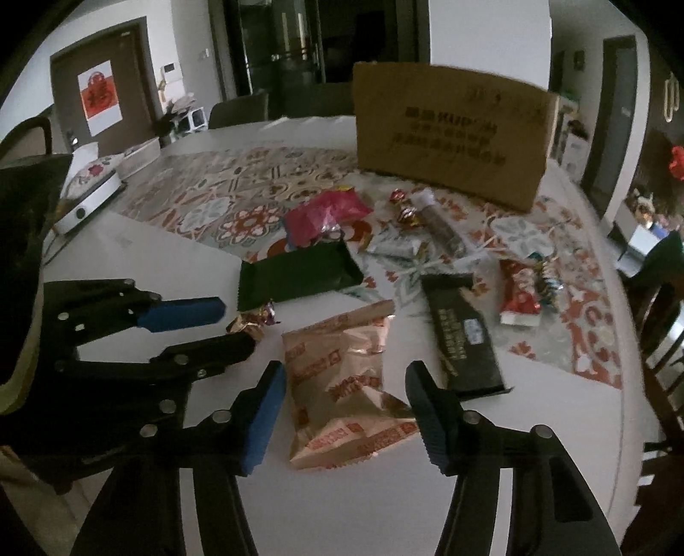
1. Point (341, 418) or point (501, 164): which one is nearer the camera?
point (341, 418)
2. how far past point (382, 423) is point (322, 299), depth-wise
0.085 meters
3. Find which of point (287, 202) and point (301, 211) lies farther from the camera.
point (287, 202)
